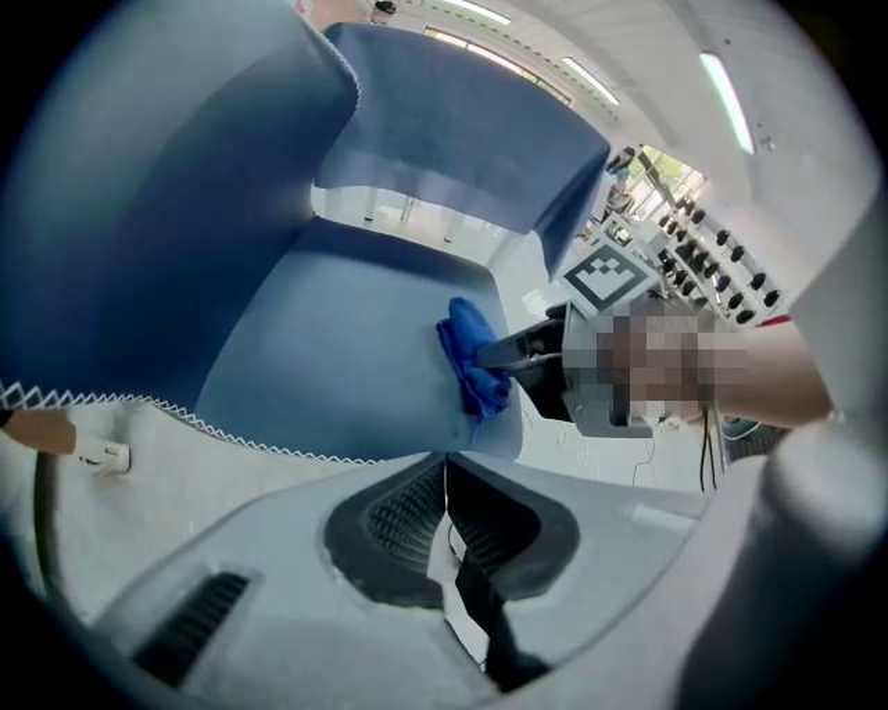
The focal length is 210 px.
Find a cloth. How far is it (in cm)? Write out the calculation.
Position in the image: (471, 359)
Edges: (453, 298), (494, 415)
Span in the image = √((494 − 453)² + (415 − 298)²) = 124 px
True span ≈ 15.3 cm
Distance = focal length × true span / span in the image = 210 × 15.3 / 124 = 25.9 cm
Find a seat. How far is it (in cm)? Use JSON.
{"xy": [333, 348], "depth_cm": 22.2}
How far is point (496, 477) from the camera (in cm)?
7.7
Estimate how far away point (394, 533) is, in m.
0.064
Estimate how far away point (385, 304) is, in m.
0.280
